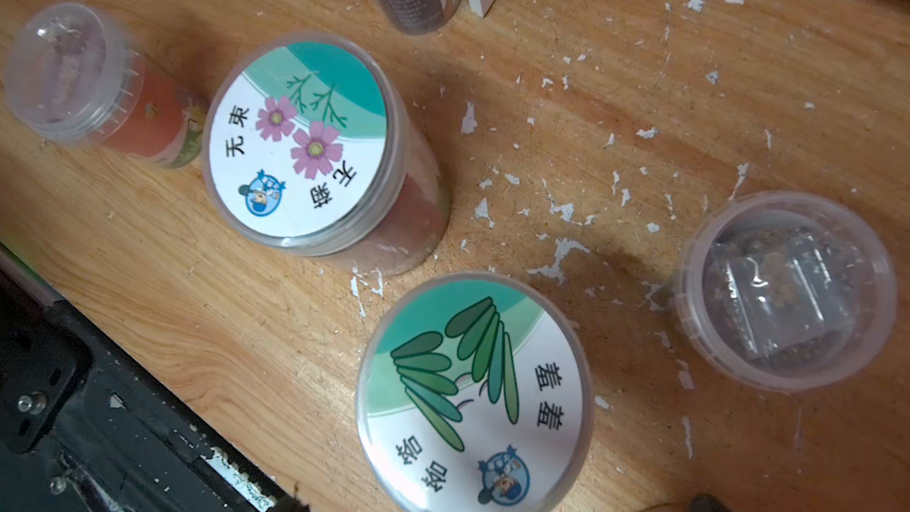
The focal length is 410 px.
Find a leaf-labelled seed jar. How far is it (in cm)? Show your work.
Pixel: (472, 404)
Edge pixels: (356, 392), (592, 417)
Apparent size = √((592 - 356)² + (417 - 392)²) = 237 px
Real size ≈ 8.2 cm
Distance = focal length × real size / apparent size = 410 × 8.2 / 237 = 14.2 cm
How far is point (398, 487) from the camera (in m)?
0.139
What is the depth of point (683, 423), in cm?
20.8
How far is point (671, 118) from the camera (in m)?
0.227
